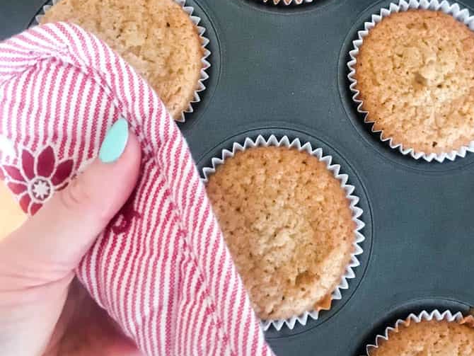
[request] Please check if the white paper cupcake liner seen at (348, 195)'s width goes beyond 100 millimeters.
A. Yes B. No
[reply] B. No
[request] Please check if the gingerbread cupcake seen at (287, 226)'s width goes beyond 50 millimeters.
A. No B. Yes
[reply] B. Yes
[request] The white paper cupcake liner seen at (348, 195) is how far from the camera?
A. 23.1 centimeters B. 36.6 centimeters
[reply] B. 36.6 centimeters
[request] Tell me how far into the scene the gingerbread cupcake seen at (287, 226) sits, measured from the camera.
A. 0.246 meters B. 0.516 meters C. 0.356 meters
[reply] C. 0.356 meters
